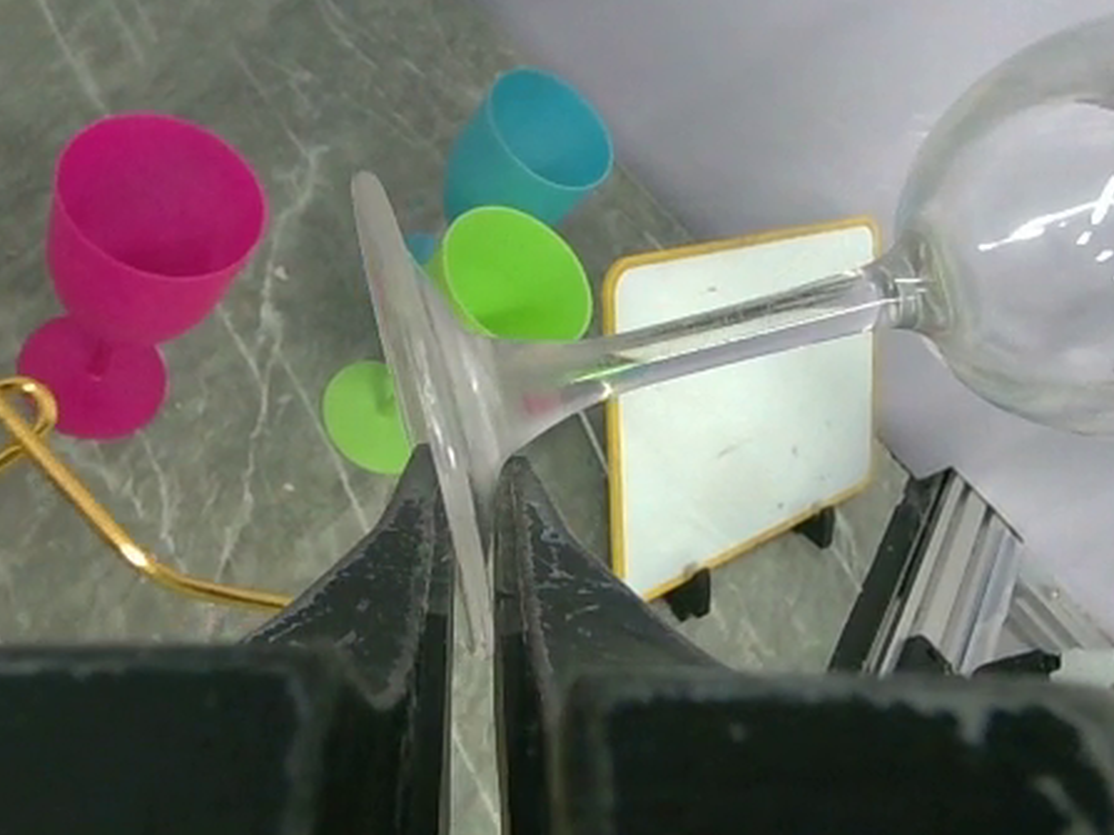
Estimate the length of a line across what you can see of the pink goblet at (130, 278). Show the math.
True span: about 7.0 cm
Opposite edges: (48, 229), (200, 320)
Span in pixels = sqrt((200 - 48)^2 + (320 - 229)^2) = 177 px
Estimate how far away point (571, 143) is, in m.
0.576
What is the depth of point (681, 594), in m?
0.625
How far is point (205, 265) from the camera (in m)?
0.441
